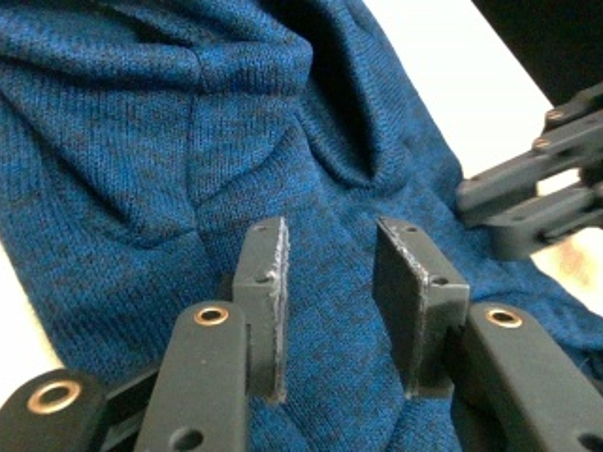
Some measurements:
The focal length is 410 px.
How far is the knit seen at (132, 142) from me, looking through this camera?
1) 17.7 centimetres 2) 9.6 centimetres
2
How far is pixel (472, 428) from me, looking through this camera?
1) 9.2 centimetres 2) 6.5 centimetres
2
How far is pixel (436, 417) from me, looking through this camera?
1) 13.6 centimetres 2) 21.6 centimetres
1
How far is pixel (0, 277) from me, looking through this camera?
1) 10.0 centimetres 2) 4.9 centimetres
1
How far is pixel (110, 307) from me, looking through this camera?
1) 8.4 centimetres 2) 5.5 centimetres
1
